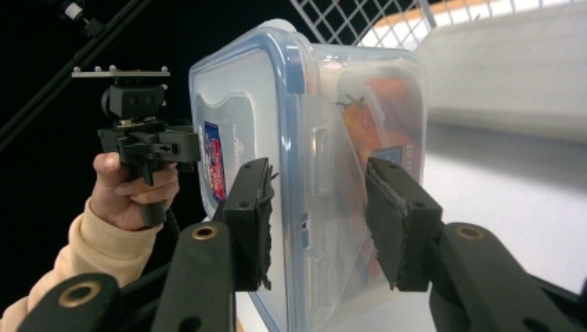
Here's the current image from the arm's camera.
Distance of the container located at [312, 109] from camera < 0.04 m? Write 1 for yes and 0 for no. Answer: 0
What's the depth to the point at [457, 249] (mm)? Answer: about 64 mm
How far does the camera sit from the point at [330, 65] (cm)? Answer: about 10 cm
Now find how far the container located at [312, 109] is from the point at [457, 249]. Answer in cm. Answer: about 5 cm
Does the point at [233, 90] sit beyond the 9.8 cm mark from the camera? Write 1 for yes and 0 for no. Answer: 1
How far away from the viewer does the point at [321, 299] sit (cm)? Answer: about 12 cm
